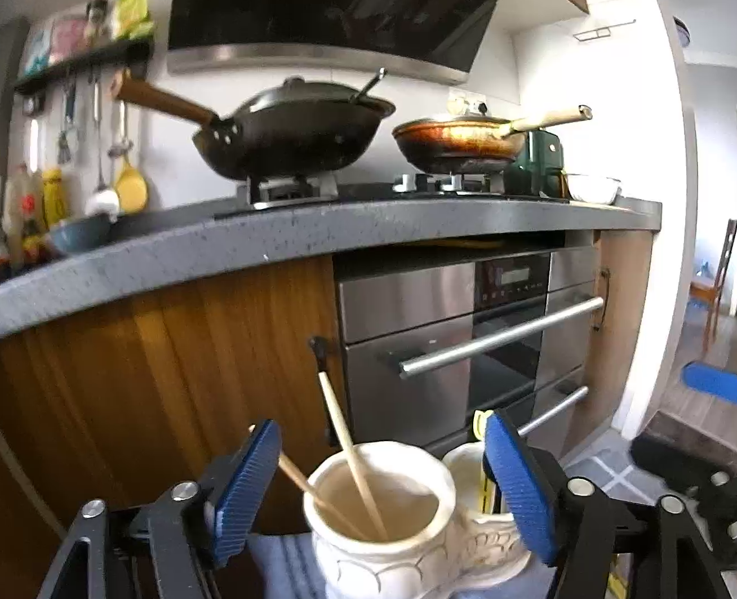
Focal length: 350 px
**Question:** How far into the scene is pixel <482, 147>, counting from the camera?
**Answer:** 25.4 in

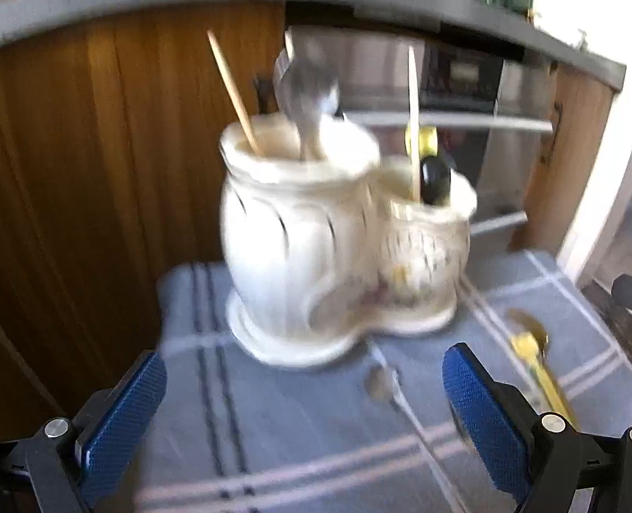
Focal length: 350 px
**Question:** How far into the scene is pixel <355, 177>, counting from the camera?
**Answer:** 6.4 in

